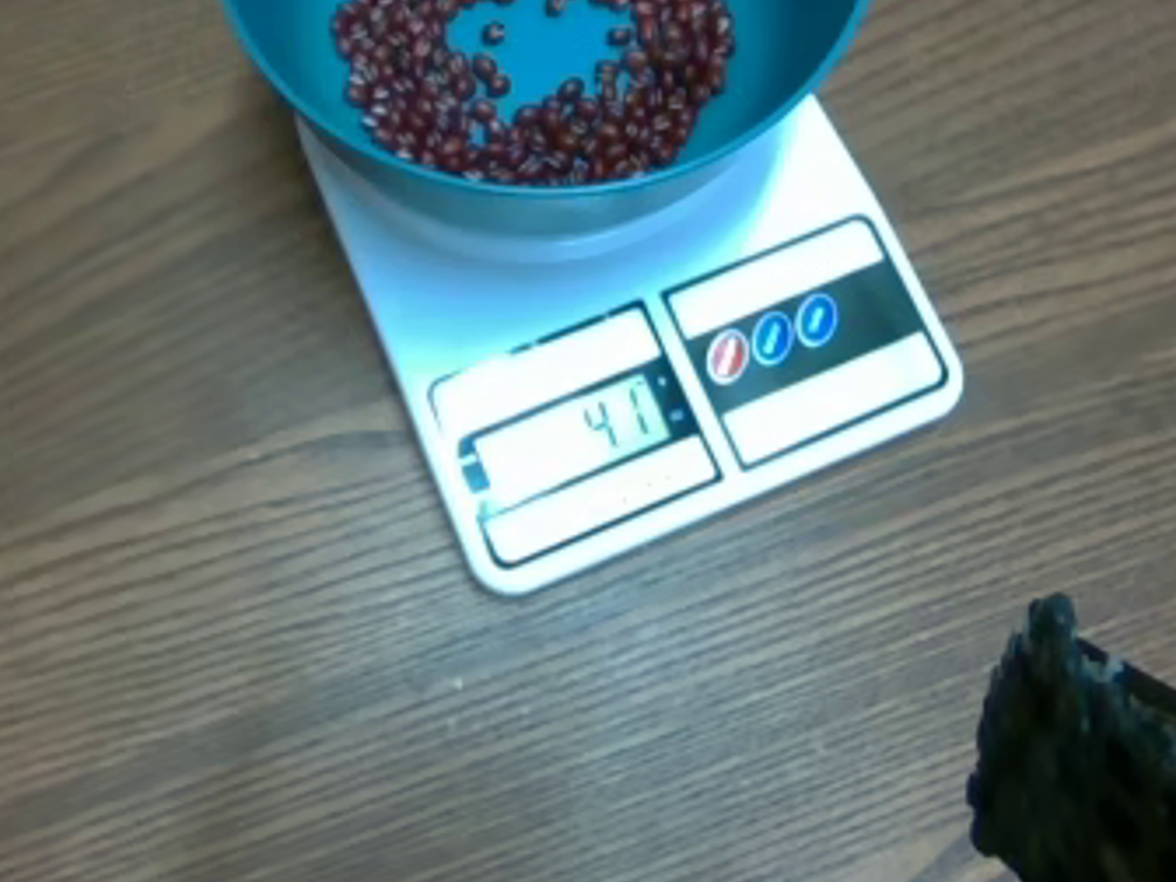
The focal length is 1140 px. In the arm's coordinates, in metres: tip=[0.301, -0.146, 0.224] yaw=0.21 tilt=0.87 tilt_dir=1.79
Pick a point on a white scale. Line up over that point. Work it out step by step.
White scale: pixel (645, 365)
Going straight down, the gripper lands at: (471, 747)
Gap right in the picture ≈ 0.050 m
Gap up in the picture ≈ 0.100 m
Picture right, in the arm's axes = (cos(yaw), sin(yaw)) = (cos(0.21), sin(0.21)) = (0.978, 0.208)
Picture up, in the arm's axes = (-sin(yaw), cos(yaw)) = (-0.208, 0.978)
Move = gap right * picture right + gap up * picture up = 0.050 * (0.978, 0.208) + 0.100 * (-0.208, 0.978) = (0.028, 0.108) m
Goal = tip + move = (0.301, -0.146) + (0.028, 0.108) = (0.329, -0.038) m
Length of the move = sqrt(0.028^2 + 0.108^2) = 0.112 m
Lined up before moving (within 0.02 m)? 0.112 >= 0.02, so no
